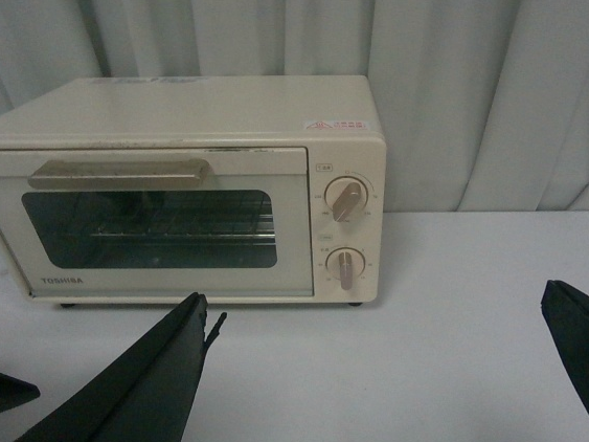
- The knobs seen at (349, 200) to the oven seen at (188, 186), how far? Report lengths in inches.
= 5.0
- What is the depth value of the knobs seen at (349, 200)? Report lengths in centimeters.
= 34.7
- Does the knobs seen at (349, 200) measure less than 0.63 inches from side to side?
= no
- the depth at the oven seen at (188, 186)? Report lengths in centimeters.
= 31.7
